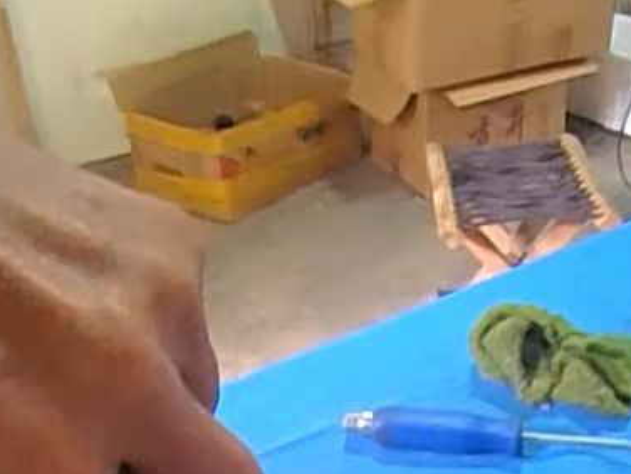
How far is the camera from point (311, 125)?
2.37 metres

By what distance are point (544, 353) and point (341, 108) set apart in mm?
1824

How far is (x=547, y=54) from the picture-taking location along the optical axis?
2136 millimetres

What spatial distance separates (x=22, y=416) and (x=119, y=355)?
2.0 centimetres

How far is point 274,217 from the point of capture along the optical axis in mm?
2384

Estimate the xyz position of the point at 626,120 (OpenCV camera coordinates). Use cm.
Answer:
(70.3, -26.5, 229.4)

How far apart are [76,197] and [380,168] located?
2101mm

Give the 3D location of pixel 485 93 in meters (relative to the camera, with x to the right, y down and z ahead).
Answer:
(0.362, -0.304, 2.185)

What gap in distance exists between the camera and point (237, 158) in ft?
7.77

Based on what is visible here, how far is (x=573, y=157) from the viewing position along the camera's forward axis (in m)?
1.64

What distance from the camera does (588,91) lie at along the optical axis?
7.508 ft

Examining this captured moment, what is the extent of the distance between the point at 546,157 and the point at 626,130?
731 millimetres

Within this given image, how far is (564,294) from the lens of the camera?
24.65 inches

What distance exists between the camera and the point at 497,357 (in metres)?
0.56

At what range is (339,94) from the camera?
234.5 cm

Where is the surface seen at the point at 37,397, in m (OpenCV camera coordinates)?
(-0.050, 0.029, 0.195)

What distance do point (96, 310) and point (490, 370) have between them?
1.309 ft
